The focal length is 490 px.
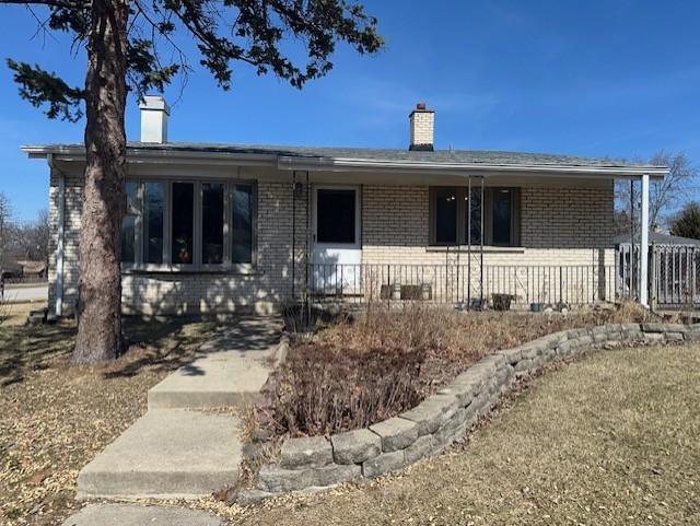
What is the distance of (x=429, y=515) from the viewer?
2.74 m

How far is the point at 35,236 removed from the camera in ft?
149

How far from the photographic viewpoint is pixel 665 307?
9.60 m

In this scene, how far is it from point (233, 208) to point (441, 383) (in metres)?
6.25

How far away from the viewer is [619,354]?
6.50m

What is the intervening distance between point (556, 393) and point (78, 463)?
4.24 metres

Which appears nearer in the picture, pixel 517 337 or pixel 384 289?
pixel 517 337

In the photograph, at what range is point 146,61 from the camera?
28.8 ft

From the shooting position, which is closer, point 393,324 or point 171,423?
point 171,423

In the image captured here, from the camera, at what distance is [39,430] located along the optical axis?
12.7ft

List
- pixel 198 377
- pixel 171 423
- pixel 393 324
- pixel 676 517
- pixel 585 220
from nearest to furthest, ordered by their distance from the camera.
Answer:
pixel 676 517, pixel 171 423, pixel 198 377, pixel 393 324, pixel 585 220

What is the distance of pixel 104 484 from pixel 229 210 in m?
6.95

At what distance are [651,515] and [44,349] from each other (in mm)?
6619

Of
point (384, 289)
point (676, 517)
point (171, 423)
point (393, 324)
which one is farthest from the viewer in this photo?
point (384, 289)

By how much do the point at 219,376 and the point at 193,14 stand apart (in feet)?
20.4

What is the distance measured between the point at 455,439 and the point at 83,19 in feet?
26.5

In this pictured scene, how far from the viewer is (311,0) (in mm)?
7730

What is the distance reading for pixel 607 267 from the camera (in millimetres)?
10344

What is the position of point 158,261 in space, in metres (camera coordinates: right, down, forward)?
(-3.70, -0.02, 9.42)

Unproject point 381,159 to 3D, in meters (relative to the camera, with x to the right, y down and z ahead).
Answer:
(0.58, -1.94, 9.10)

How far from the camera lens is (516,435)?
3852 millimetres

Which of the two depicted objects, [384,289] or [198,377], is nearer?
[198,377]

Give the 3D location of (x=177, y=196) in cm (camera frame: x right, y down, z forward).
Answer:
(-333, -129, 943)
